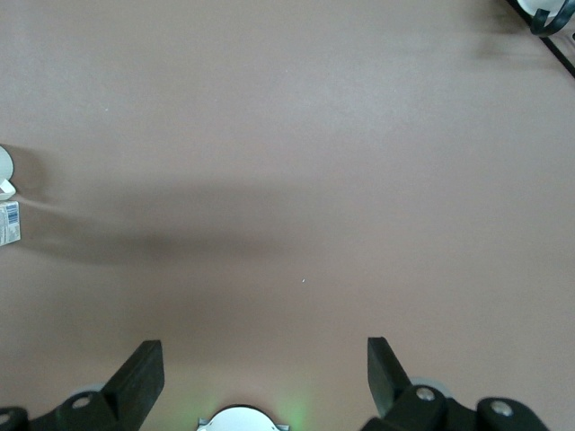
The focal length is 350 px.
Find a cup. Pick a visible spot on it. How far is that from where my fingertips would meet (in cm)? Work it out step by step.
Where the fingertips would meet: pixel (266, 343), depth ≈ 16.4 cm
Cup: pixel (6, 166), depth ≈ 58.0 cm
Ahead = object depth − fingertip depth = 58.0 − 16.4 = 41.6 cm
Right of the fingertips ≈ -46.6 cm
Down from the fingertips ≈ -14.5 cm
Straight-line distance = √(ahead² + right² + down²) = √(41.6² + (-46.6)² + (-14.5)²) = 64.1 cm
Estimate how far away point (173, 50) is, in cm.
54.7
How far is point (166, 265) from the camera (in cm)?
63.3
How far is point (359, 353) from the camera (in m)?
0.661
